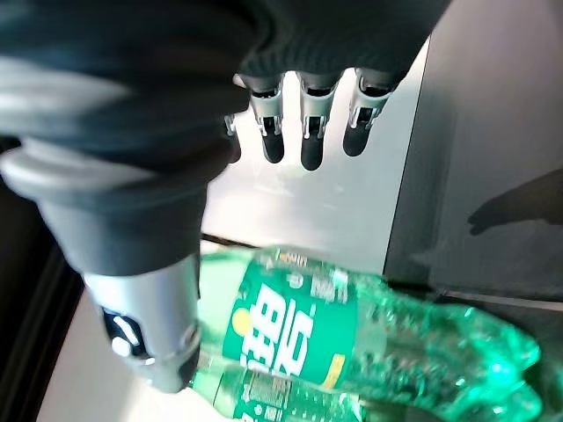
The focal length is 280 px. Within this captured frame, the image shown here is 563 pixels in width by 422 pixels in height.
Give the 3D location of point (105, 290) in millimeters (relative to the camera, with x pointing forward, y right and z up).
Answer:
(69, -40, -16)

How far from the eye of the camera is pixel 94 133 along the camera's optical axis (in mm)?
45

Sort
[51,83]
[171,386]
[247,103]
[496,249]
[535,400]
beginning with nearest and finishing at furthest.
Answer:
1. [51,83]
2. [247,103]
3. [171,386]
4. [535,400]
5. [496,249]

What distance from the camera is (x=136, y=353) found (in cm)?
8.0

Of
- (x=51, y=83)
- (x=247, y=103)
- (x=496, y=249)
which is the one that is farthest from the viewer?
(x=496, y=249)

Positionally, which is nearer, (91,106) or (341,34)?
(91,106)

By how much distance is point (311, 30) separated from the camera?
0.060 m

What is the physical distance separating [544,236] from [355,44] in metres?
0.176

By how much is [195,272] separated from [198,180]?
0.030m

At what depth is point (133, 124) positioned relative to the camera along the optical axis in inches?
1.79

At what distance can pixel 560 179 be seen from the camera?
16.2 centimetres

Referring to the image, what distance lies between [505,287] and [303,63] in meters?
0.185

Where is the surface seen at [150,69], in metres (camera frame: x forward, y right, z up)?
(0.043, -0.018, 0.024)

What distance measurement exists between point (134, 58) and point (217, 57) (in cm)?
1.5

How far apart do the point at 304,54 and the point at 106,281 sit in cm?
7.4

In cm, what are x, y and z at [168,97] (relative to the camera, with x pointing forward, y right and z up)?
(4.6, -1.7, 2.1)

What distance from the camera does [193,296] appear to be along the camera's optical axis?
0.080 meters

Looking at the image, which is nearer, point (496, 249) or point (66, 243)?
point (66, 243)

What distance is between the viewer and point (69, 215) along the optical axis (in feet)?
0.179

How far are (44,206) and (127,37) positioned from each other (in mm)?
36

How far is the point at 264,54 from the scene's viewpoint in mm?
66

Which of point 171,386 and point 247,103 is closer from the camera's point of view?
point 247,103

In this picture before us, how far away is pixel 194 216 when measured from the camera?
0.216ft
